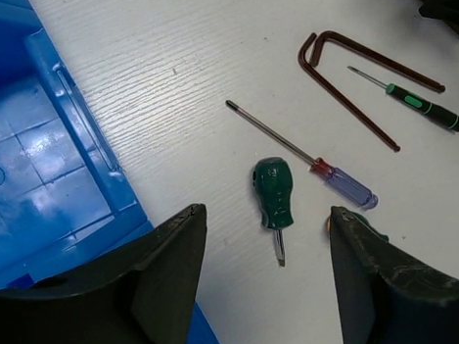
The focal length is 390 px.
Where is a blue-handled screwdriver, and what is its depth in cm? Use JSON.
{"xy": [334, 176], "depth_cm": 36.2}
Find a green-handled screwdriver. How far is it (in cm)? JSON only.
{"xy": [449, 121], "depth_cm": 41.1}
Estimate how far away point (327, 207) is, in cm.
37.0
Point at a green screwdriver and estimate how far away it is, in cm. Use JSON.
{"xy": [273, 184], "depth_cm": 32.2}
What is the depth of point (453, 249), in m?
0.423
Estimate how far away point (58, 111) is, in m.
0.269
